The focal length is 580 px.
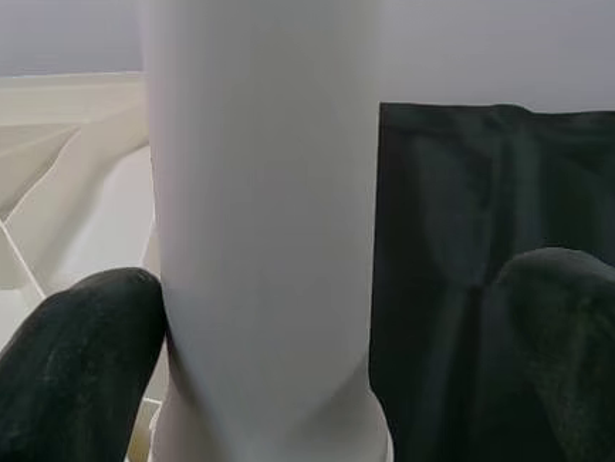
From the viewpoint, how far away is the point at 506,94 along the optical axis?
1.814ft

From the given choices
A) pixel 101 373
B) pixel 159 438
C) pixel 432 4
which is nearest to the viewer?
pixel 101 373

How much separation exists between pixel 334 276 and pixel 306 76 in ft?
0.10

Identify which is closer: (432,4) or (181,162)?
(181,162)

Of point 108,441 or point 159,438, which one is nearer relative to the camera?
point 108,441

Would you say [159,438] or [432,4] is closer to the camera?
[159,438]

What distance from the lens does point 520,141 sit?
0.49 metres

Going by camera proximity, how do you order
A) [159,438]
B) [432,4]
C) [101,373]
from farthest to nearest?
1. [432,4]
2. [159,438]
3. [101,373]

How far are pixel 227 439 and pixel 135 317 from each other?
0.077 feet

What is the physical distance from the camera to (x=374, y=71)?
0.08 m

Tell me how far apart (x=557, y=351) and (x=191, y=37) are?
0.07m

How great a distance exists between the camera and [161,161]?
3.25 inches

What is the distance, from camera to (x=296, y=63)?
72 mm

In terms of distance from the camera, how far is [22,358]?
0.06m

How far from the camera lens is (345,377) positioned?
3.60 inches

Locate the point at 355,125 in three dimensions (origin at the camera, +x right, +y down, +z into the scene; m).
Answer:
(0.007, -0.015, 0.080)

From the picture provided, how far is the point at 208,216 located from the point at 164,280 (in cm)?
1.8

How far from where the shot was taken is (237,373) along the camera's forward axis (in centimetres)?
8.4

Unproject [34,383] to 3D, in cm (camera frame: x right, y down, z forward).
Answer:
(-2.9, 1.6, 6.0)

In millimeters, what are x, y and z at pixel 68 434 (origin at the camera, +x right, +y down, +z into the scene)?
(-26, 22, 61)

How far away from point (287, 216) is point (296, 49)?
0.02 m

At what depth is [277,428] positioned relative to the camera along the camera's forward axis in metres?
0.09

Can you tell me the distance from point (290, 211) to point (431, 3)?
52.3 cm
